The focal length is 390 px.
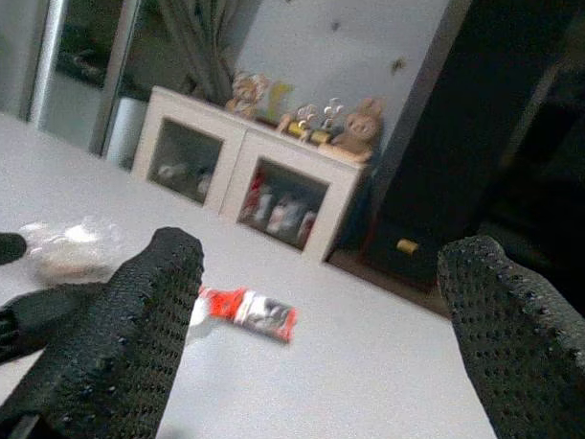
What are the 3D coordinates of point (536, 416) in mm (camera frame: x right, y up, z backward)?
(42, -34, -66)

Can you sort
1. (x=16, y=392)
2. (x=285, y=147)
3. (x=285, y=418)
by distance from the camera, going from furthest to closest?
(x=285, y=147)
(x=285, y=418)
(x=16, y=392)

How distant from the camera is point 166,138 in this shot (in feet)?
4.13

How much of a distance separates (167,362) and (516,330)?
0.220 ft

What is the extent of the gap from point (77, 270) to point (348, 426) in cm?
29.1

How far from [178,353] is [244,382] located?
0.966ft

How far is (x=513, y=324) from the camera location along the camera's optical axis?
0.07 m

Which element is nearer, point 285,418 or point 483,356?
point 483,356

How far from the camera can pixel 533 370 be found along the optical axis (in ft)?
0.22

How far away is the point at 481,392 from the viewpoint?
0.268 ft

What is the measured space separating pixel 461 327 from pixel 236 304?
397 mm

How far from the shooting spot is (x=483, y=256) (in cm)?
8.3

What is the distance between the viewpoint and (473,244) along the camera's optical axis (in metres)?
0.09

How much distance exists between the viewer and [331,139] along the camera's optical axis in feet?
4.44

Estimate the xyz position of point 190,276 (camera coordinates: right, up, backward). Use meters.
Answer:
(-0.024, -0.013, -0.089)

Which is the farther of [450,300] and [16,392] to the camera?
[450,300]

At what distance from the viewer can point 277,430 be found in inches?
12.30

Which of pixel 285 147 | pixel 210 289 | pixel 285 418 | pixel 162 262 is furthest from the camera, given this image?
pixel 285 147

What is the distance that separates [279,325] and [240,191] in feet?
2.48

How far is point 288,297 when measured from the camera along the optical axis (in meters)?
0.55

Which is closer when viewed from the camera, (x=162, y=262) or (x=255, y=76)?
(x=162, y=262)

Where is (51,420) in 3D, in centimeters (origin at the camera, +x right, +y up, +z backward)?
(-3.0, -2.5, -4.9)

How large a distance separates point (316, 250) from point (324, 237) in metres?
0.05
